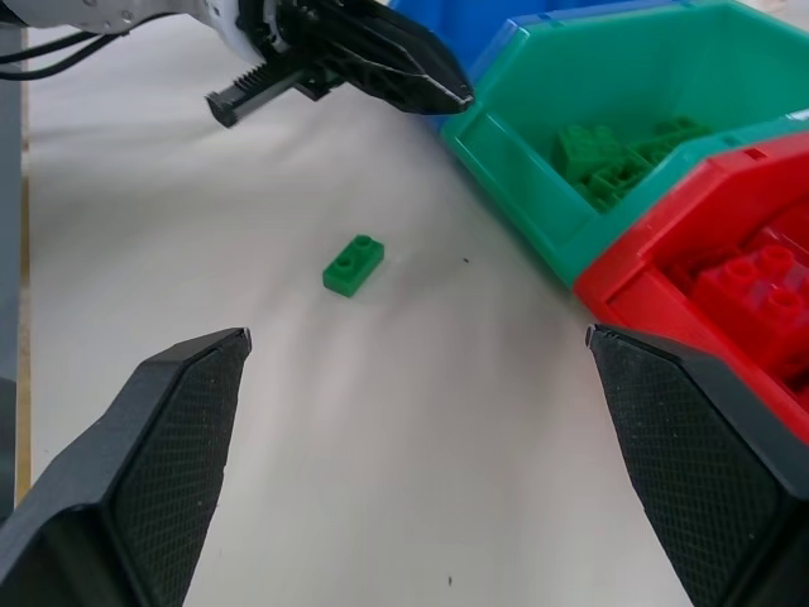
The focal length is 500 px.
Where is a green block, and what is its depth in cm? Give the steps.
Pixel: (352, 266)
Opposite edges: (332, 290), (374, 240)
Size in pixels = √((374 − 332)² + (290 − 240)²) = 65 px
Physical size ≈ 3.2 cm
Distance = focal length × physical size / size in pixels = 500 × 3.2 / 65 = 24.6 cm
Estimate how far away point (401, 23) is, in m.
0.184
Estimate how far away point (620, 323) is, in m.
0.179
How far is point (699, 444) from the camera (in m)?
0.068
